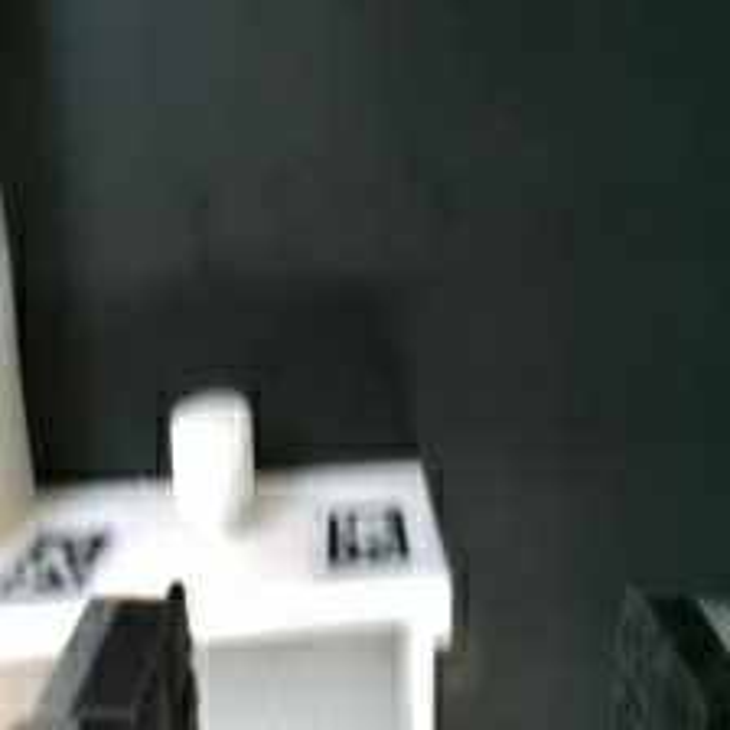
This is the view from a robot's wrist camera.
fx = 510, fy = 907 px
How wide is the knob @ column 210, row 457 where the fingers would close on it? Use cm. Approximately 1.9 cm.
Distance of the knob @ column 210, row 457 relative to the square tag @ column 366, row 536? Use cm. Approximately 3.9 cm.
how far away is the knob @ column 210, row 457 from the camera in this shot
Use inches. Approximately 4.8 in.
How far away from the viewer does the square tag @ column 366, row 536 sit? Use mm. Approximately 129 mm.
